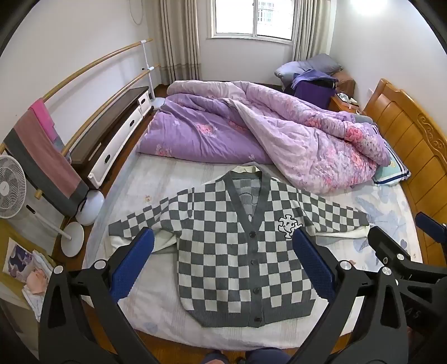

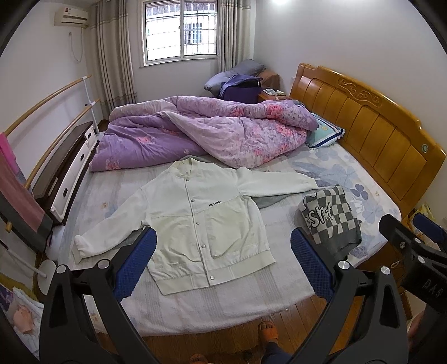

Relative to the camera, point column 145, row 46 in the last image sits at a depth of 216 centimetres.
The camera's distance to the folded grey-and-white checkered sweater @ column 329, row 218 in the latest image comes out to 63 centimetres.
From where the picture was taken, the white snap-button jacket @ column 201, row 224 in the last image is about 71 centimetres away.
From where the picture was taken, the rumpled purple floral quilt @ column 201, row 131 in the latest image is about 101 centimetres away.
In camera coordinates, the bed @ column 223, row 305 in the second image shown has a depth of 48 centimetres.
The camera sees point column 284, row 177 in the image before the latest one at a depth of 86 centimetres.
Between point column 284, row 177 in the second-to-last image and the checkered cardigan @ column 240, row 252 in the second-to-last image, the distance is 46 centimetres.
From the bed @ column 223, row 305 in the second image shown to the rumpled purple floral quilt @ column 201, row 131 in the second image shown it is 91 centimetres.
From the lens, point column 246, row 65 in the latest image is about 242 centimetres away.
